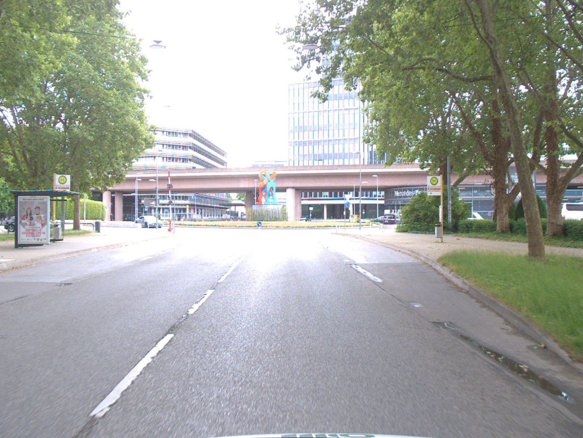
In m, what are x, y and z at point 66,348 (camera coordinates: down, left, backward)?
(1.46, 2.66, -6.99)

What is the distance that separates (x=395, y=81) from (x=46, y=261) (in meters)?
13.8

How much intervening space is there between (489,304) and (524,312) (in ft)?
6.27

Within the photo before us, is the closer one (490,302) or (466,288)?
(490,302)

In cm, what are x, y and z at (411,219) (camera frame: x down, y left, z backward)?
(9, -1089, -5335)

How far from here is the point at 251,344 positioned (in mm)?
7135

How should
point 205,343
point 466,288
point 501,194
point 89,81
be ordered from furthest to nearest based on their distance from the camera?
point 89,81, point 501,194, point 466,288, point 205,343

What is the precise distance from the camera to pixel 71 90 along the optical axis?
42634 mm

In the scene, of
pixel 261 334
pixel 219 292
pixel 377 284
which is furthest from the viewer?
pixel 377 284

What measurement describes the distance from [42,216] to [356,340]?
2174 cm

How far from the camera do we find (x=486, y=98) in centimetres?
4290

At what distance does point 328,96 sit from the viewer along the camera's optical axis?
21.4 meters

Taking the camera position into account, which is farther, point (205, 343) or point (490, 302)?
point (490, 302)

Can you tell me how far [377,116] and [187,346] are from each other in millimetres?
44023

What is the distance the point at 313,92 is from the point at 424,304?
11.9 m

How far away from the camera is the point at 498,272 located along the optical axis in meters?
12.6

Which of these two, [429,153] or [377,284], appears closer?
[377,284]

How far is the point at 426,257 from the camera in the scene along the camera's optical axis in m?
21.4

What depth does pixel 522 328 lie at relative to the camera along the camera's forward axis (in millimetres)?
8449

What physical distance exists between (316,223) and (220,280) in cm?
6594

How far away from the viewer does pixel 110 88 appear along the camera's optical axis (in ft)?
156

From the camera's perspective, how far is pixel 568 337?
23.2 ft

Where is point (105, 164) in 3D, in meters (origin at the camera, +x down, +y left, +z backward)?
(-3.96, 14.26, -45.36)
